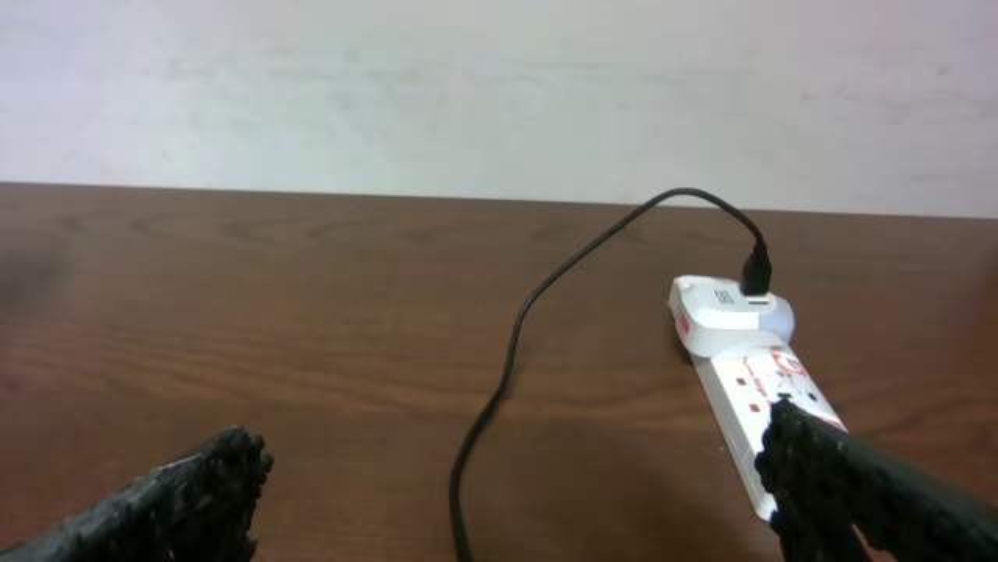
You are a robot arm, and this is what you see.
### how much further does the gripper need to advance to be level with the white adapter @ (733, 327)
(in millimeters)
209 millimeters

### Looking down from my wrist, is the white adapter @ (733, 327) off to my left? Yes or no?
No

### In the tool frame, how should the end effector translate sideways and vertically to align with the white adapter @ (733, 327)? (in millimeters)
Right: 151 millimeters and down: 91 millimeters

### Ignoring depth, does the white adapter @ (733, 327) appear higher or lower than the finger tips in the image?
Higher

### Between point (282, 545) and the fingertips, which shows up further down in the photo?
Point (282, 545)

